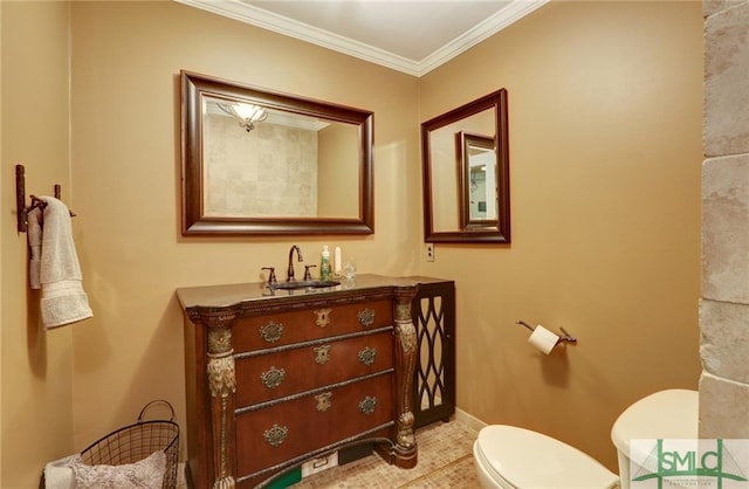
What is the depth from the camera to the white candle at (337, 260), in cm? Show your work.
Opposite edges: (337, 246), (337, 274)
Physical size across the view ≈ 18.6 cm
Apparent size = 274 − 246 = 28 px
Focal length ≈ 360 px
Distance from the camera = focal length × physical size / apparent size = 360 × 18.6 / 28 = 239.1 cm
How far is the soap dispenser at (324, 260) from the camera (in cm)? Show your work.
Opposite edges: (325, 245), (325, 280)
Physical size across the view ≈ 22.2 cm
Apparent size = 280 − 245 = 35 px
Distance from the camera = focal length × physical size / apparent size = 360 × 22.2 / 35 = 228.3 cm
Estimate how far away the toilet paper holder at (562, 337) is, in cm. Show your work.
Opposite edges: (517, 321), (577, 341)
Physical size across the view ≈ 31.9 cm
Apparent size = √((577 − 517)² + (341 − 321)²) = 63 px
Distance from the camera = focal length × physical size / apparent size = 360 × 31.9 / 63 = 182.3 cm
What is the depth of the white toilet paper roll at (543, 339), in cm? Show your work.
Opposite edges: (532, 331), (555, 347)
Physical size across the view ≈ 14.2 cm
Apparent size = √((555 − 532)² + (347 − 331)²) = 28 px
Distance from the camera = focal length × physical size / apparent size = 360 × 14.2 / 28 = 182.6 cm
